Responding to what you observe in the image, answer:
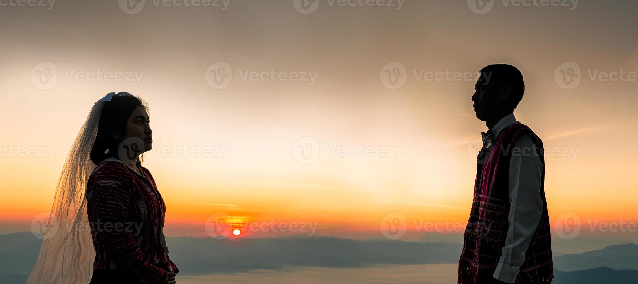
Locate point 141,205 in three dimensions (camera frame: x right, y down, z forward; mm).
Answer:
(-594, 211, 1510)

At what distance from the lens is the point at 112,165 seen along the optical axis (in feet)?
4.89

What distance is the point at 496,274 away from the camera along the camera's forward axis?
1488 mm

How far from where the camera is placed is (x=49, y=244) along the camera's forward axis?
1.76 metres

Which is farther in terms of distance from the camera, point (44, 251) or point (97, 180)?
point (44, 251)

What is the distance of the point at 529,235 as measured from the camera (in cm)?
147

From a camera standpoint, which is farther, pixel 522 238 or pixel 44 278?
pixel 44 278

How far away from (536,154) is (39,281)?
1900mm

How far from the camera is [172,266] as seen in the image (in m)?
1.66

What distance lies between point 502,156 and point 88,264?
1.61 m

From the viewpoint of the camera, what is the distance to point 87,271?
1.75m

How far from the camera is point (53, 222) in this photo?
178 centimetres

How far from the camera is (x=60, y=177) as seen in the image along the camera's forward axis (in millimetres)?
1808

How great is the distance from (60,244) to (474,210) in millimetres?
1591

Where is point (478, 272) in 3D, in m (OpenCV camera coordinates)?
(0.55, 0.45, 1.57)

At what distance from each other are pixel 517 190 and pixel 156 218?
4.03ft

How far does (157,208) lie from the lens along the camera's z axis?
158cm

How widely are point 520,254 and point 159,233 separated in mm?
1222

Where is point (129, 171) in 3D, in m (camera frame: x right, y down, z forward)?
(-0.64, 0.10, 1.53)

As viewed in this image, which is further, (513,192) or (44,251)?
(44,251)

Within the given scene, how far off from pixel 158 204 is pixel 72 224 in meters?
0.42
